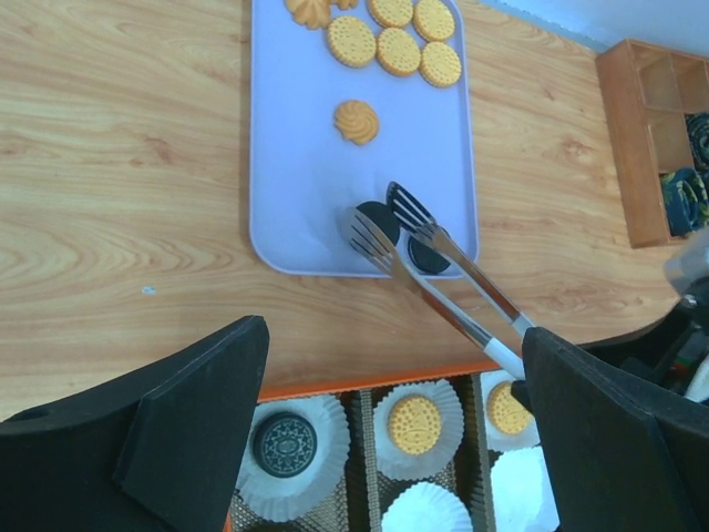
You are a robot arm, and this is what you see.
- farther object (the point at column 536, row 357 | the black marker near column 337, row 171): Black marker not visible.
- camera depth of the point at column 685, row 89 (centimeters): 63.9
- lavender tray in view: YES.
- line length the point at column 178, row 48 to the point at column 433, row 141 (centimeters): 23.8
